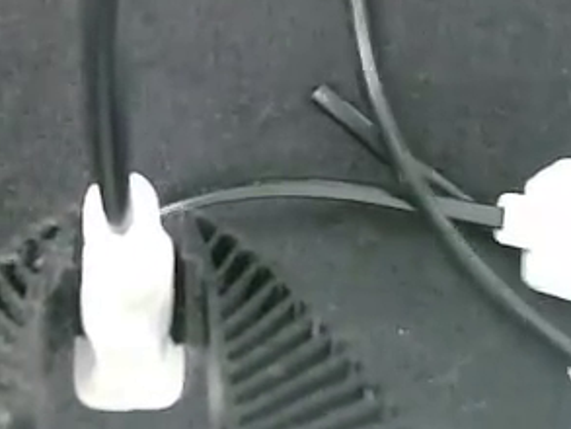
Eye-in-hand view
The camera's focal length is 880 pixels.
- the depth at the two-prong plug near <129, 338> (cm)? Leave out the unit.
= 12.1
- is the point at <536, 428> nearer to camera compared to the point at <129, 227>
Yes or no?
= no
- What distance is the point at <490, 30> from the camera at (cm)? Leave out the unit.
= 21.5
